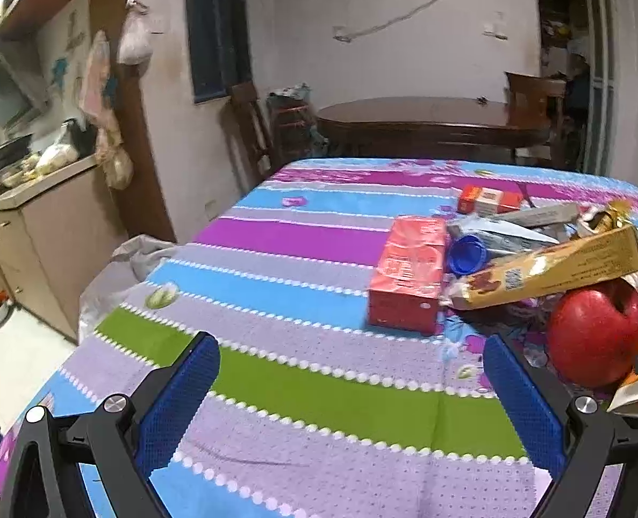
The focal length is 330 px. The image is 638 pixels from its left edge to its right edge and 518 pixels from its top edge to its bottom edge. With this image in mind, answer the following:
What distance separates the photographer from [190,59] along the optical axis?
1.416 metres

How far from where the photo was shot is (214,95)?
62.45 inches

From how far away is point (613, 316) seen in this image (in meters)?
0.146

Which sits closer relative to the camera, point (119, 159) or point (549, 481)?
point (549, 481)

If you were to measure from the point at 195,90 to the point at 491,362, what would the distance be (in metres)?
1.807

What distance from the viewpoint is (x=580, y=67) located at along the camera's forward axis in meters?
1.924

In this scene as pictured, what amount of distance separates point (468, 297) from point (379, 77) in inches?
82.69

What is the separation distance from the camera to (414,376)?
216 mm

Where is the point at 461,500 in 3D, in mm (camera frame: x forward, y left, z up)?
(133, -73, -135)

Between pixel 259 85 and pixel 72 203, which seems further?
pixel 259 85

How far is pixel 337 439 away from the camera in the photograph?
0.184 m

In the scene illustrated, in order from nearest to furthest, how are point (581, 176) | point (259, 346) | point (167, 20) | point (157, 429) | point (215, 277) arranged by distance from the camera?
point (157, 429) → point (259, 346) → point (215, 277) → point (581, 176) → point (167, 20)

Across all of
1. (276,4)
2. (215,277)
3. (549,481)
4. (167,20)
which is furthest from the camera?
(276,4)

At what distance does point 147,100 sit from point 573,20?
3.559 metres

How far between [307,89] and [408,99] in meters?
0.712

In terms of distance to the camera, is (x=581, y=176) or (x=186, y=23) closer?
(x=581, y=176)

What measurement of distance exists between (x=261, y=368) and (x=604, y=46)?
2.664 metres

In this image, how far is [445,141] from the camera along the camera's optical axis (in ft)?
3.292

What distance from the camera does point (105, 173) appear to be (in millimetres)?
1189

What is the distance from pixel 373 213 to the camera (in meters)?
0.450

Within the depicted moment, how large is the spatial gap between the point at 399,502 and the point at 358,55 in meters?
2.300

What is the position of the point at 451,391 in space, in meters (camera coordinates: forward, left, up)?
(0.199, -0.088, -0.092)

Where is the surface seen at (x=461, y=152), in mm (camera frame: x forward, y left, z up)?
(1013, -486, 365)
